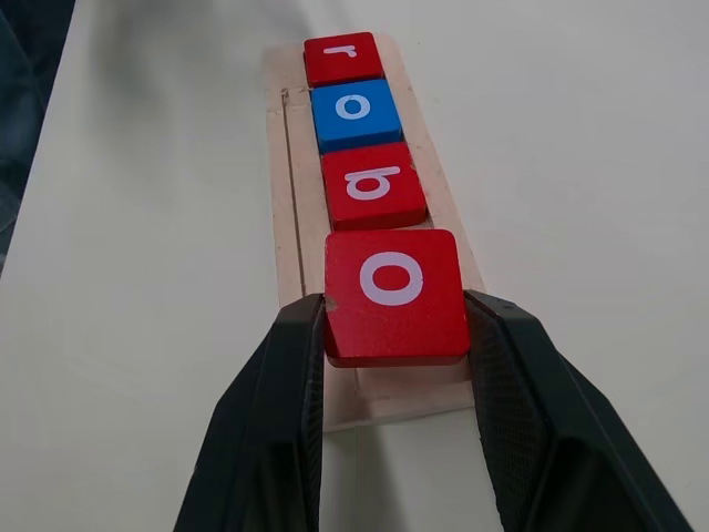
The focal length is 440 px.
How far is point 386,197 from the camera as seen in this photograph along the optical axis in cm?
13.9

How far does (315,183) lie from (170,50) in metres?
0.126

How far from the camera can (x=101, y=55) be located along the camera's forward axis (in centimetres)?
21.5

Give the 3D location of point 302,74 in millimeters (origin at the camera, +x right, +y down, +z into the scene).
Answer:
(-20, -82, 187)

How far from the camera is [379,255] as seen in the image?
103 mm

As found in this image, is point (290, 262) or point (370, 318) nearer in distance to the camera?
point (370, 318)

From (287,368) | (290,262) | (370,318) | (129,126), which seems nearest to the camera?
(287,368)

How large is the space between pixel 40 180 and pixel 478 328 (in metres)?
0.179

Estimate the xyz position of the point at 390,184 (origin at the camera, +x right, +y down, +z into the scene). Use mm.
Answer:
(13, -26, 142)

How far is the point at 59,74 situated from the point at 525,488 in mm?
251

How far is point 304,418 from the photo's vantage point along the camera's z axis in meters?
0.063

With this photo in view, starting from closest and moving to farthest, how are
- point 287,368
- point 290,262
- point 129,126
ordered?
point 287,368 → point 290,262 → point 129,126

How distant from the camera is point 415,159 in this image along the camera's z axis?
0.157m

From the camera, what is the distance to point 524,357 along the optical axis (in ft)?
0.229

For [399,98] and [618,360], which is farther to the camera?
[399,98]

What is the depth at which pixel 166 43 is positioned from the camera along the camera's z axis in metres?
0.218

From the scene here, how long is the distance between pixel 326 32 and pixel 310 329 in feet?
0.609

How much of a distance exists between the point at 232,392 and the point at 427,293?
48 mm

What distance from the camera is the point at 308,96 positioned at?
0.177 metres

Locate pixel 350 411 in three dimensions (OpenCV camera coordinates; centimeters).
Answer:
(0.0, 3.7, 11.0)

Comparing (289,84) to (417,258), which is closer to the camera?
(417,258)

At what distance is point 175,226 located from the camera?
15.8 cm
